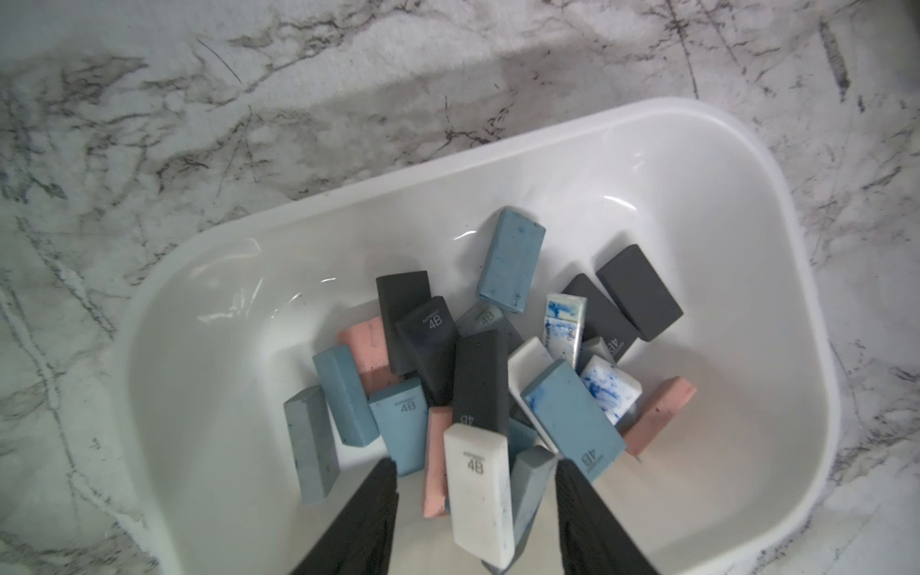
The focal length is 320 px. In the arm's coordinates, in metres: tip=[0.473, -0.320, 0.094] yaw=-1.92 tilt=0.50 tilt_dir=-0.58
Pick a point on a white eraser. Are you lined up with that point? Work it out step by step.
White eraser: at (481, 503)
Where the gripper would land: (462, 441)
Offset right in the image ~ 0.006 m
Offset up in the image ~ -0.020 m
Image right, in the arm's axes = (cos(yaw), sin(yaw)) = (cos(-1.92), sin(-1.92)) = (-0.342, -0.940)
Image up, in the arm's axes = (-sin(yaw), cos(yaw)) = (0.940, -0.342)
Move = offset right * image right + offset up * image up = 0.006 * (-0.342, -0.940) + (-0.020) * (0.940, -0.342) = (-0.021, 0.001) m
Goal = tip + move = (0.473, -0.320) + (-0.021, 0.001) = (0.452, -0.319) m
Length of the move = sqrt((-0.021)**2 + 0.001**2) = 0.021 m
Lined up (within 0.02 m)? 0.021 >= 0.02, so no
